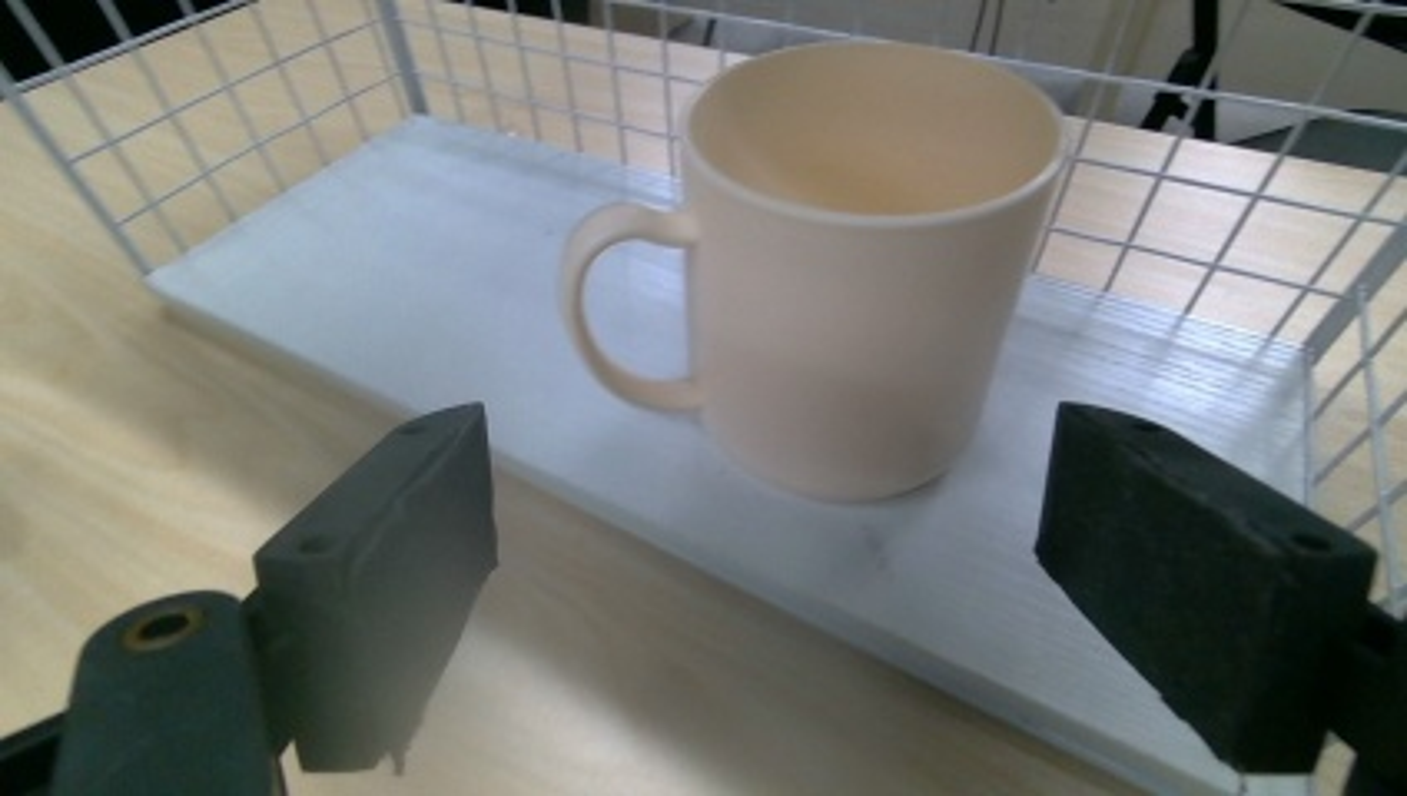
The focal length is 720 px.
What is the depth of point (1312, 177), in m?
0.317
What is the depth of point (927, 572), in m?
0.181
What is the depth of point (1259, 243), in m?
0.287
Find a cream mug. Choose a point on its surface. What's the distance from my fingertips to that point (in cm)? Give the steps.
Where the fingertips would meet: pixel (759, 439), depth ~ 11.2 cm
Cream mug: pixel (861, 283), depth ~ 13.9 cm
Forward = object depth - fingertip depth = 13.9 - 11.2 = 2.7 cm
Right of the fingertips ~ 2.2 cm
Down from the fingertips ~ -2.8 cm
Distance = sqrt(forward**2 + right**2 + down**2) = sqrt(2.7**2 + 2.2**2 + (-2.8)**2) = 4.5 cm
